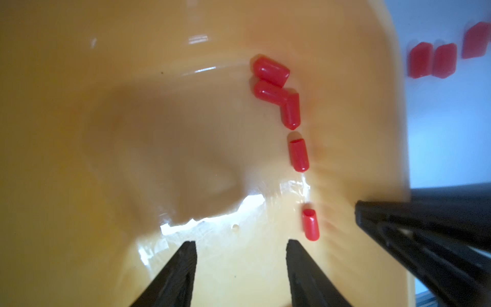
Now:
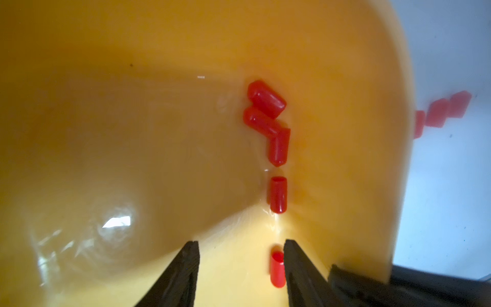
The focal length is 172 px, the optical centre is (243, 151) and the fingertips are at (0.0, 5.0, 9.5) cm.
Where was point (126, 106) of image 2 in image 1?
[165, 107]
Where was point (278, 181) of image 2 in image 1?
[296, 142]
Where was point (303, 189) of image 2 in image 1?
[321, 145]
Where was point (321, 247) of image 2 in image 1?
[346, 191]
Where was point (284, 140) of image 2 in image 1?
[294, 104]
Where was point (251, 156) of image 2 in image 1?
[268, 127]
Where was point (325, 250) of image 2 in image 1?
[350, 193]
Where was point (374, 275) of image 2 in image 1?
[395, 198]
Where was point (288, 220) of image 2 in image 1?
[313, 176]
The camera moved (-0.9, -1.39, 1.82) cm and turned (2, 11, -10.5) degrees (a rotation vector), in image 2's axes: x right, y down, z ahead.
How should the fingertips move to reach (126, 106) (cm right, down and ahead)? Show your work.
Same point in image 1: (165, 107)
Lens distortion: small
Corrected for the turn = (165, 107) rotated by (-2, -11, 10.5) degrees = (132, 91)
Disparity in y = 91 − 106 = -15 px
Pixels from centre = 91 − 151 = -60 px
Depth = (focal length × move down − pixels from centre × move ahead) ÷ disparity = (172 × (-1.39) − (-60) × 1.82) ÷ (-15) = (-239.08 − (-109.2)) ÷ (-15) = -129.88 ÷ (-15) = 8.7 cm
Right of the camera ≈ -5.9 cm
Down from the camera ≈ -2.1 cm
Offset = (right, down, depth) − fingertips = (-5.9, -2.1, 8.7) − (0.0, 5.0, 9.5) = (-5.9, -7.1, -0.8) cm
Between the fingers? no
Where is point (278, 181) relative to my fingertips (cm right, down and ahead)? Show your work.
Same point in image 1: (296, 142)
Lens distortion: small, but non-square pixels can throw off triangulation
Depth by eye ≈ 11.5 cm
Right of the camera = (x − centre x) × depth ÷ focal length = (278 − 243) × 11.5 ÷ 172 = 2.3 cm
Down from the camera = (y − centre y) × depth ÷ focal length = (181 − 151) × 11.5 ÷ 172 = 2.0 cm
Offset = (right, down, depth) − fingertips = (2.3, 2.0, 11.5) − (0.0, 5.0, 9.5) = (2.3, -3.0, 2.0) cm
Between the fingers? no
